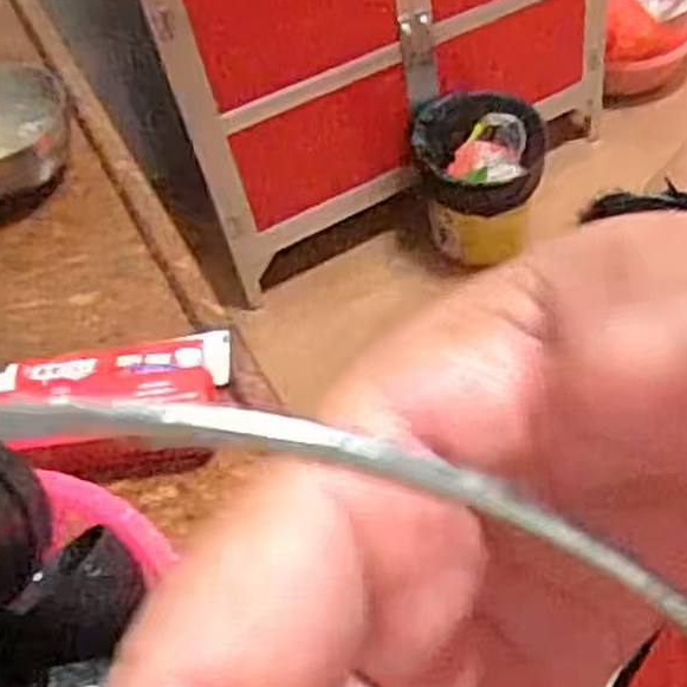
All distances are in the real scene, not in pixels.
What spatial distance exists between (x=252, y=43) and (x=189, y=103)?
0.122m

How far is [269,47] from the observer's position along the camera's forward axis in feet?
4.441

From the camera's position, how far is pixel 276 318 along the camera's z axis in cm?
166.5

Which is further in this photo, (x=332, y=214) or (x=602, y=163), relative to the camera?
(x=602, y=163)

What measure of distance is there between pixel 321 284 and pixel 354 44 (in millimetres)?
437

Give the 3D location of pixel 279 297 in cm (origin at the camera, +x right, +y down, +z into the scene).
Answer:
(-10.4, -7.8, 165.0)

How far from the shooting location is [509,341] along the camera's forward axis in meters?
0.112

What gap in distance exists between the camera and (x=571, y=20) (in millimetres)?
1587

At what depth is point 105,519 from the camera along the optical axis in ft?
1.556

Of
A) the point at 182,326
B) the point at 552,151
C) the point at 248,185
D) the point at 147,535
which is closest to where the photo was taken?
the point at 147,535

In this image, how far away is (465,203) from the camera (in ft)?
4.853

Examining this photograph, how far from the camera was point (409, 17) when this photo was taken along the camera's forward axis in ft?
4.619

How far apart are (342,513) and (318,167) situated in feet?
4.718

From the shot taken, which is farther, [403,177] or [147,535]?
[403,177]

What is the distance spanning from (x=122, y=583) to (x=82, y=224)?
35.4cm

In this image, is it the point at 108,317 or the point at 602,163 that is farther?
the point at 602,163

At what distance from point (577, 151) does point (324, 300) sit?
0.577 meters

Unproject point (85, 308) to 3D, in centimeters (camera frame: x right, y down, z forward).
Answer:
(-17.7, -2.4, 68.8)

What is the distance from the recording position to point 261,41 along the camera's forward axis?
1348 millimetres

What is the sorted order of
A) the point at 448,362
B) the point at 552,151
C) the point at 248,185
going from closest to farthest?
1. the point at 448,362
2. the point at 248,185
3. the point at 552,151

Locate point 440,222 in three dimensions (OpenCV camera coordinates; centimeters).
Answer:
(16.4, -19.8, 153.2)

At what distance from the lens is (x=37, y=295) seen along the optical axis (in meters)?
0.705

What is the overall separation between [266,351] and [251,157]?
0.372 m
